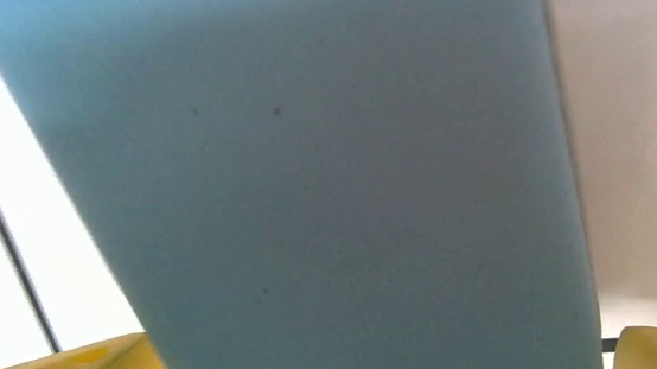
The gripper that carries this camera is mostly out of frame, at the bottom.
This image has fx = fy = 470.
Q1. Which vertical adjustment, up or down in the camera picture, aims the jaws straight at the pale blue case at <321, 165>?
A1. Up.

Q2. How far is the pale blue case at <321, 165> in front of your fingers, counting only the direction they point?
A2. ~0.6 centimetres.

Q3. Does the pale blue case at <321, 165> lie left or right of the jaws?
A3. Left.

